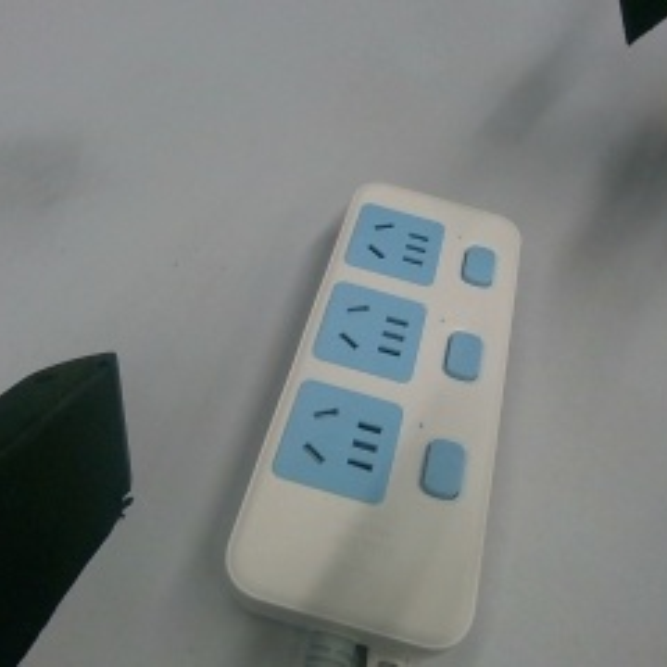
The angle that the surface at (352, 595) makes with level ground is 2°.
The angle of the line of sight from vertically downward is 32°.
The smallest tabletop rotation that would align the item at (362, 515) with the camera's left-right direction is 75°.
